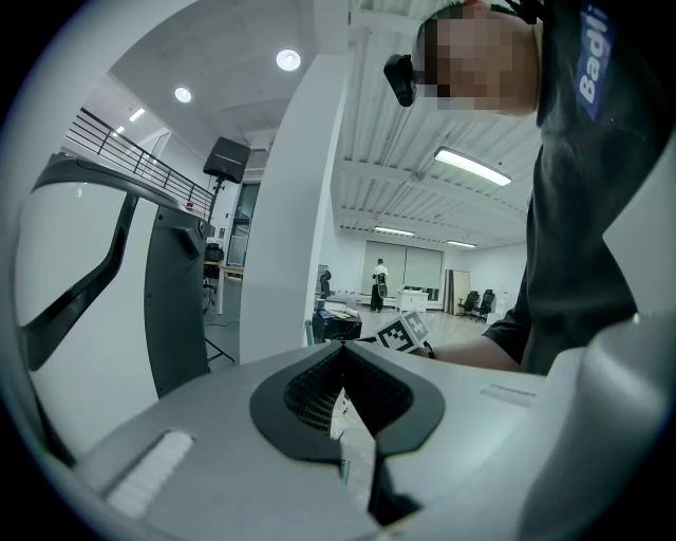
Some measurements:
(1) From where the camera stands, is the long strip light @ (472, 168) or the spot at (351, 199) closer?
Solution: the long strip light @ (472, 168)
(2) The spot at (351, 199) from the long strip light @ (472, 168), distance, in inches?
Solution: approx. 101.1 inches
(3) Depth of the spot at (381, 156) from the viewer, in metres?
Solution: approx. 2.033 metres
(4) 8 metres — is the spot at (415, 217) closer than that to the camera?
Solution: yes
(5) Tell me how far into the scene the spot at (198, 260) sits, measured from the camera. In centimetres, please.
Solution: approx. 50.0 centimetres
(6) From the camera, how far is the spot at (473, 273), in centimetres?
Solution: approx. 460.9 centimetres
